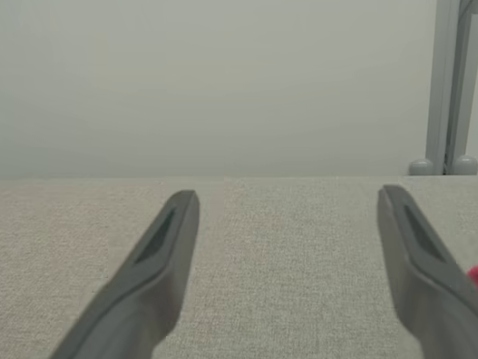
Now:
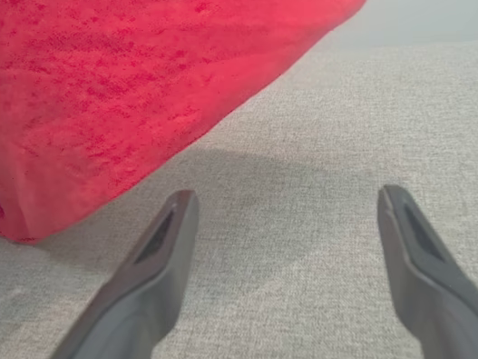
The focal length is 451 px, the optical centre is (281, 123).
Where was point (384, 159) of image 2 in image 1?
[266, 297]
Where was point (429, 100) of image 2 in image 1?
[314, 239]
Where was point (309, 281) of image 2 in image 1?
out of view
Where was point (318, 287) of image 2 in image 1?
out of view
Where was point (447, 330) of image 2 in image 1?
on the gripper
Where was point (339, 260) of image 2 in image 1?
out of view
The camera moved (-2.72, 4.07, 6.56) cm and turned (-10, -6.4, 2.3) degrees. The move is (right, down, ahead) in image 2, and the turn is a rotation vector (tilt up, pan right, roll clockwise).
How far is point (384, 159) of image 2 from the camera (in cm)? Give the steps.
Same point in image 1: (266, 297)
Lens distortion: small
Without the rotation = (266, 297) rotated by (10, 6.4, -2.3) degrees = (321, 211)
Disparity in x = 321 - 384 = -63 px
Pixels from centre = 321 - 281 = 40 px
Depth = (focal length × move right - pixels from centre × move ahead) / disparity = (451 × (-2.72) - 40 × 6.56) / (-63) = (-1226.72 - 262.4) / (-63) = -1489.12 / (-63) = 23.6 cm
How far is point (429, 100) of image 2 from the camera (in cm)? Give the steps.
Same point in image 1: (314, 239)
Lens distortion: small
Without the rotation = (314, 239) rotated by (10, 6.4, -2.3) degrees = (367, 157)
Disparity in x = 367 - 429 = -62 px
Pixels from centre = 367 - 281 = 86 px
Depth = (focal length × move right - pixels from centre × move ahead) / disparity = (451 × (-2.72) - 86 × 6.56) / (-62) = (-1226.72 - 564.16) / (-62) = -1790.88 / (-62) = 28.9 cm
